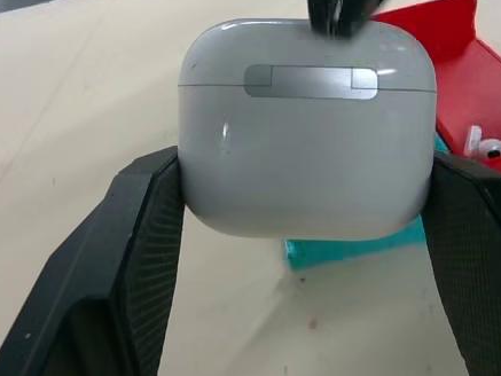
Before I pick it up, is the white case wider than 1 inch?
yes
